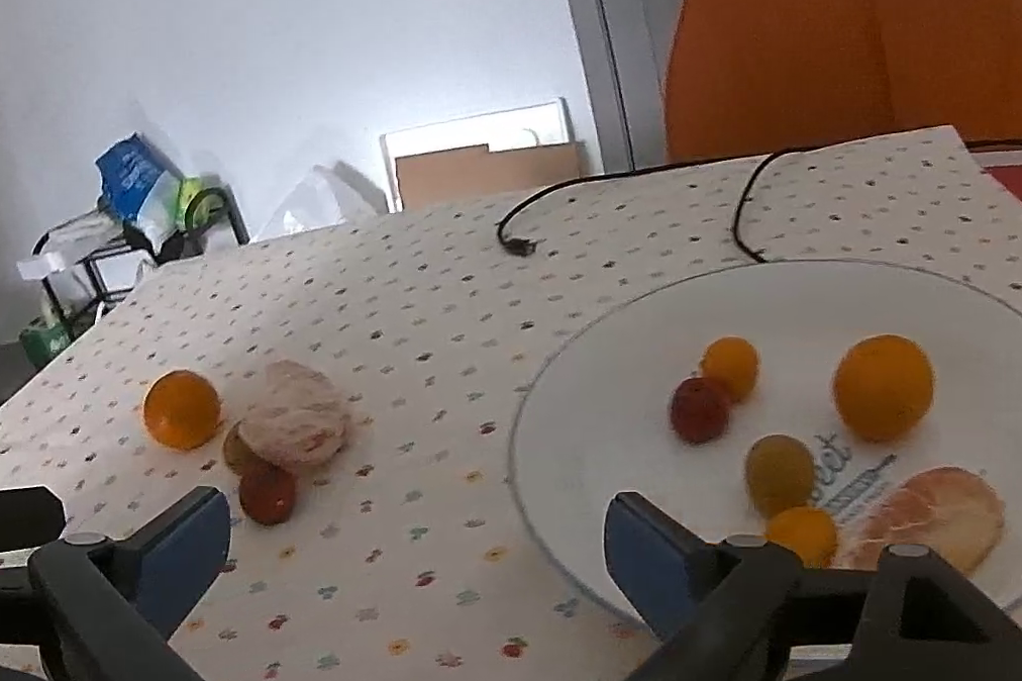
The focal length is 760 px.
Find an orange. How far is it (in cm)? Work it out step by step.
Position in the image: (183, 409)
Edge pixels: (182, 370), (182, 452)
Span in pixels = 452 - 370 = 82 px
Physical span ≈ 4.3 cm
Depth = focal length × physical span / span in pixels = 760 × 4.3 / 82 = 39.9 cm
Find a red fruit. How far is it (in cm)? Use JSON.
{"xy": [698, 409], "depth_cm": 27.0}
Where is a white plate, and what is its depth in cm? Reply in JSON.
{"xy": [595, 401], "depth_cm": 28.7}
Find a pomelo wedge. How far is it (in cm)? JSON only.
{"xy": [923, 523], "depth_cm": 18.1}
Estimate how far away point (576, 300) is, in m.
0.412
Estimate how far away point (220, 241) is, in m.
2.061
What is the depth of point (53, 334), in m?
2.161
